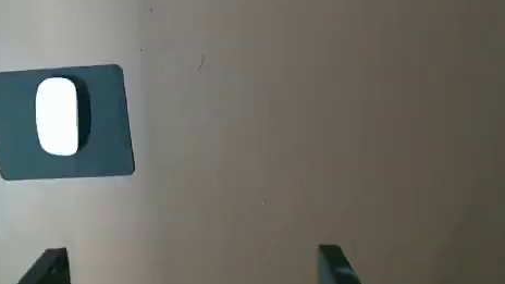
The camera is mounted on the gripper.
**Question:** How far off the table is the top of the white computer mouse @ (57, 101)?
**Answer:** 0.019 metres

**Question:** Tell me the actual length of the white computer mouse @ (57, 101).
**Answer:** 0.108 metres

